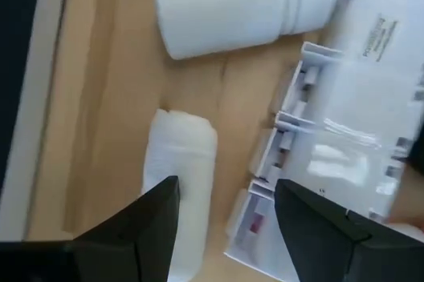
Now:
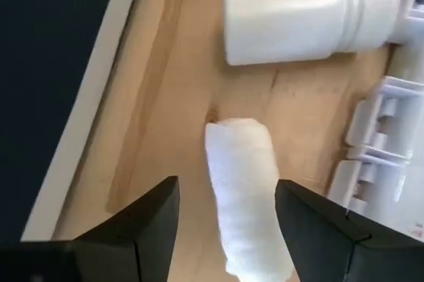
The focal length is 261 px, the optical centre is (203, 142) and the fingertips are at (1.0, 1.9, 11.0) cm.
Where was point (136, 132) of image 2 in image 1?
[85, 137]
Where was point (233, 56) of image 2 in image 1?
[174, 51]
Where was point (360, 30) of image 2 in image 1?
[302, 9]
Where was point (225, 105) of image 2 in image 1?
[175, 101]
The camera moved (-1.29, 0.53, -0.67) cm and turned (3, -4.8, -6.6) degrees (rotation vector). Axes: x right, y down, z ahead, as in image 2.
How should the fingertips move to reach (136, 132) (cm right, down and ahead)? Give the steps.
In image 1: (85, 137)
Lens distortion: small
Without the rotation = (85, 137) rotated by (-3, 4.8, 6.6) degrees = (111, 139)
Disparity in x = 111 − 136 = -25 px
Pixels from centre = 111 − 203 = -92 px
Depth = (focal length × move right − pixels from centre × move ahead) / disparity = (261 × (-1.29) − (-92) × (-0.67)) / (-25) = (-336.69 − 61.64) / (-25) = -398.33 / (-25) = 15.9 cm
Right of the camera = (x − centre x) × depth / focal length = (136 − 203) × 15.9 / 261 = -4.1 cm
Down from the camera = (y − centre y) × depth / focal length = (132 − 142) × 15.9 / 261 = -0.6 cm
Offset = (right, down, depth) − fingertips = (-4.1, -0.6, 15.9) − (1.0, 1.9, 11.0) = (-5.1, -2.5, 4.9) cm
Between the fingers? no
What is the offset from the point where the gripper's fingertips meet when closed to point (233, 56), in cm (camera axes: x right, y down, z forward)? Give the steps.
In image 1: (174, 51)
Lens distortion: small
Without the rotation = (174, 51) rotated by (-3, 4.8, 6.6) degrees = (206, 65)
Disparity in x = 206 − 233 = -27 px
Pixels from centre = 206 − 203 = 3 px
Depth = (focal length × move right − pixels from centre × move ahead) / disparity = (261 × (-1.29) − 3 × (-0.67)) / (-27) = (-336.69 − (-2.01)) / (-27) = -334.68 / (-27) = 12.4 cm
Right of the camera = (x − centre x) × depth / focal length = (233 − 203) × 12.4 / 261 = 1.4 cm
Down from the camera = (y − centre y) × depth / focal length = (56 − 142) × 12.4 / 261 = -4.1 cm
Offset = (right, down, depth) − fingertips = (1.4, -4.1, 12.4) − (1.0, 1.9, 11.0) = (0.4, -6.0, 1.4) cm
Between the fingers? no
